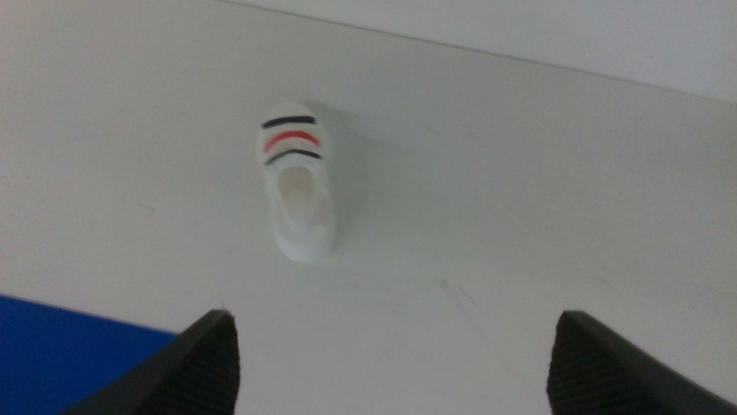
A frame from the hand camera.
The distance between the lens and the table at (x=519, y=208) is 41.5 cm.
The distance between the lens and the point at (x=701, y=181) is 42.8 cm.
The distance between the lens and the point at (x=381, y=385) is 35.9 cm.
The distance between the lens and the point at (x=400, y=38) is 47.9 cm.
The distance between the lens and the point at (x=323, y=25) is 47.4 cm.
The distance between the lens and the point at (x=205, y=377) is 9.8 cm.
